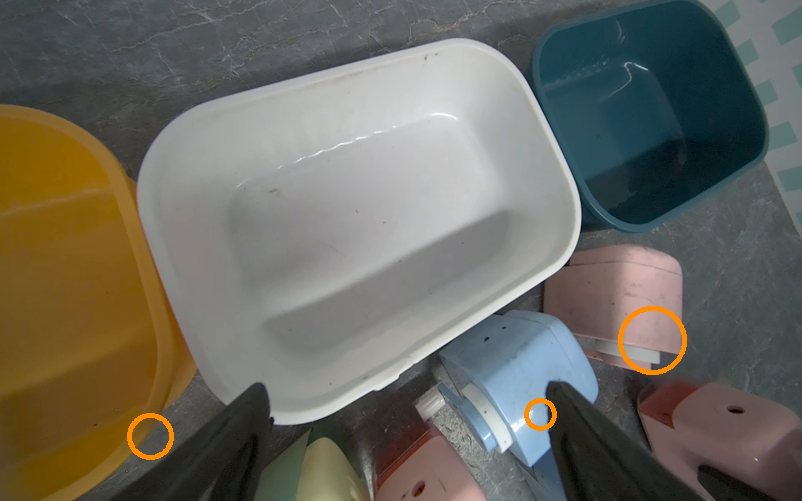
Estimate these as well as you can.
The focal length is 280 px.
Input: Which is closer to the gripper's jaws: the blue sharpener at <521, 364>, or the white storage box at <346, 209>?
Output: The blue sharpener.
